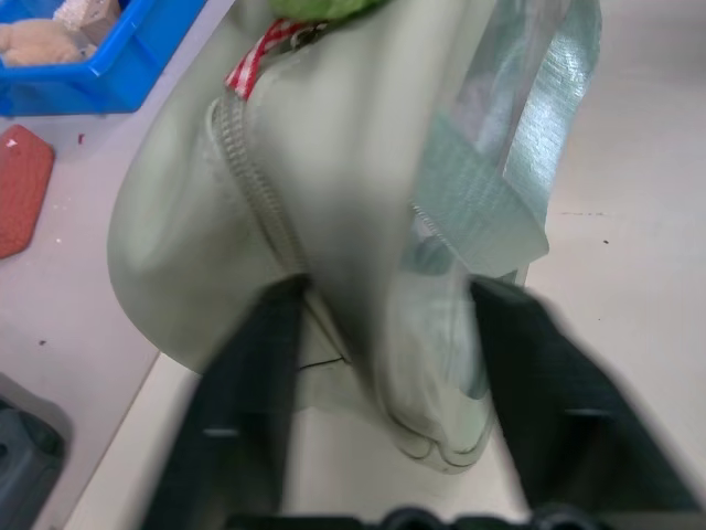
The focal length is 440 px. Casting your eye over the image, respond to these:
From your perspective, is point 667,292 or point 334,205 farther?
point 667,292

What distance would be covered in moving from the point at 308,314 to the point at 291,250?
1.7cm

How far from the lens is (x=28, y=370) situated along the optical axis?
1.002 feet

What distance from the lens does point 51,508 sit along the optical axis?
0.809 feet

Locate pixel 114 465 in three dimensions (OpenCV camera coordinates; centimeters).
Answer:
(-13.8, 11.5, 24.8)

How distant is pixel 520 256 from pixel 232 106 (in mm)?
102

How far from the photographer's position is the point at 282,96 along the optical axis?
0.09m

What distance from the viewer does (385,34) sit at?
3.45 inches

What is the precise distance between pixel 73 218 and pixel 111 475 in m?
0.23

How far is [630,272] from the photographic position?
0.685 ft

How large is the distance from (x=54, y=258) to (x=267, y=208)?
1.144ft

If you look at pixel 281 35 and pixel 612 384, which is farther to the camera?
pixel 281 35

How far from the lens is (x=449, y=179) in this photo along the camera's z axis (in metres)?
0.11

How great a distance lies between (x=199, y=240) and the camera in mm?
103

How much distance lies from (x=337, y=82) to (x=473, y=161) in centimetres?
4.5

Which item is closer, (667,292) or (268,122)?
(268,122)

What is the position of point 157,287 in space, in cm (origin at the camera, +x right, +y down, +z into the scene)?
(-4.9, 0.5, 10.8)

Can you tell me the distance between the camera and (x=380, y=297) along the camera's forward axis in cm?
8.9

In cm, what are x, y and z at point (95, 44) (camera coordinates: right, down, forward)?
(-28.7, -24.7, 47.8)

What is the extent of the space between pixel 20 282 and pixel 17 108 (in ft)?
0.76

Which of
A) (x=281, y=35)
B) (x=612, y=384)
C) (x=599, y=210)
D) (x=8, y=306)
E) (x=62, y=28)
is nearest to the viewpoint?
(x=612, y=384)

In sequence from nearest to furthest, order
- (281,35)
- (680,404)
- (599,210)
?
1. (281,35)
2. (680,404)
3. (599,210)

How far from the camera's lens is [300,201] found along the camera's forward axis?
8.7 centimetres
